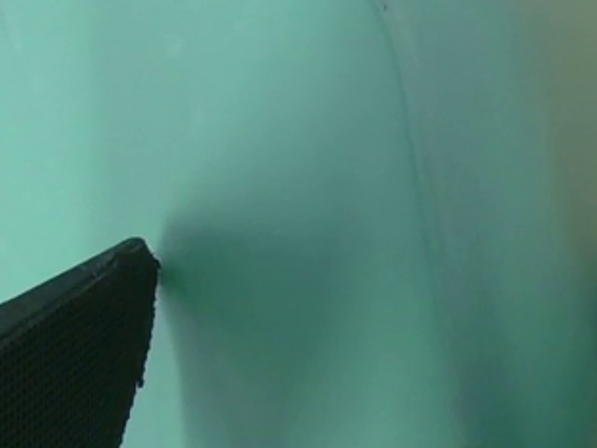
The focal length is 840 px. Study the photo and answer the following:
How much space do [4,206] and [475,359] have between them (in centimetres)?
11.1

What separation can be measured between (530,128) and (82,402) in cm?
7.5

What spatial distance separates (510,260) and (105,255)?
2.49 inches

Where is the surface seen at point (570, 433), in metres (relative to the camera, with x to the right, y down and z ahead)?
(0.041, 0.031, 0.123)

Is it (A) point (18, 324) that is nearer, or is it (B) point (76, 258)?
(A) point (18, 324)

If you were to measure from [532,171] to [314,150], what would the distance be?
3.3cm

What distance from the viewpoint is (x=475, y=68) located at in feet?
0.394

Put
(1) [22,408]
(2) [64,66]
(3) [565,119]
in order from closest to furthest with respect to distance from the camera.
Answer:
(1) [22,408] < (3) [565,119] < (2) [64,66]

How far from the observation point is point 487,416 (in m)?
0.116

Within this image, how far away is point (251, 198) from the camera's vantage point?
13.6cm

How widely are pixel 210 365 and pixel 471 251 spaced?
5.1 centimetres

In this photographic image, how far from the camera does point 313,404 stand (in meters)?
0.130

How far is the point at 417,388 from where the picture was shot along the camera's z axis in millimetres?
117

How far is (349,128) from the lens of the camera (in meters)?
0.122

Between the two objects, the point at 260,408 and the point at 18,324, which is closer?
the point at 18,324

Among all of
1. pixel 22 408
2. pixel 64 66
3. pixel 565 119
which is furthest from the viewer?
pixel 64 66

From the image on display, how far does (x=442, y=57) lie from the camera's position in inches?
4.67

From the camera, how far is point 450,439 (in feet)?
0.377

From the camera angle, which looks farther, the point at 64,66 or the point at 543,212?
the point at 64,66

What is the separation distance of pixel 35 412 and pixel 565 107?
8.7 centimetres

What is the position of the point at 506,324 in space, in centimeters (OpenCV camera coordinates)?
(3.0, 1.4, 11.8)

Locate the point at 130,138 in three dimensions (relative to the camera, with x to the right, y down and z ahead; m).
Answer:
(-0.030, -0.016, 0.156)

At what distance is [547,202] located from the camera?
0.123 m
